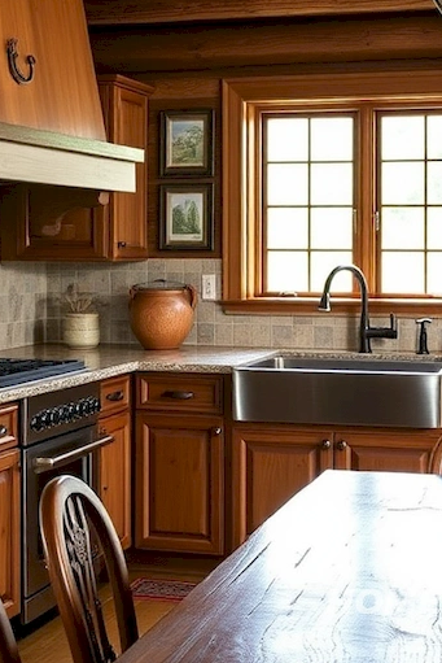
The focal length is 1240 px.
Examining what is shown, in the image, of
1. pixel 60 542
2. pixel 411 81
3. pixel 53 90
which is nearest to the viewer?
pixel 60 542

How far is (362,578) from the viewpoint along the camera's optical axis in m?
2.27

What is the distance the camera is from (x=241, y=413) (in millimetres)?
5171

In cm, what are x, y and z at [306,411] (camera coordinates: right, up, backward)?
(35, -33, -509)

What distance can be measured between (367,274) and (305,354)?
0.50m

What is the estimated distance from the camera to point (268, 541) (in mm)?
2549

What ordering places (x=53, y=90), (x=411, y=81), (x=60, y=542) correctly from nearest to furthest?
(x=60, y=542) < (x=53, y=90) < (x=411, y=81)

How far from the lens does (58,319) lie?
6118 mm

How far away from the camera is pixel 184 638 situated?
1.97m

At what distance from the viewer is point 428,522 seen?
2.67 meters

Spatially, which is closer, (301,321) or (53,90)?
(53,90)

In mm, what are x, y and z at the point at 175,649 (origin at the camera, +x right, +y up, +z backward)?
(-70, -489, -1924)

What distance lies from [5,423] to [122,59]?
220 cm

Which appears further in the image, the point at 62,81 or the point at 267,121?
the point at 267,121

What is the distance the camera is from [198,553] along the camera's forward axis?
536cm

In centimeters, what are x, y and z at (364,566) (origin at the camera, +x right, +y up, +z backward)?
(27, -44, -235)

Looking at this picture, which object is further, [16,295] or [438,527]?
[16,295]

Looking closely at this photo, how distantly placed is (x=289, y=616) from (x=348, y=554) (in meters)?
0.39

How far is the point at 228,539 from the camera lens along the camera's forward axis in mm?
5293

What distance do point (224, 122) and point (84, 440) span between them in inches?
71.3

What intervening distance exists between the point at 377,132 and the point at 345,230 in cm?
48

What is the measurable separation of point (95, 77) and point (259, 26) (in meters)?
0.87

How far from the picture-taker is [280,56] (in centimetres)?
561
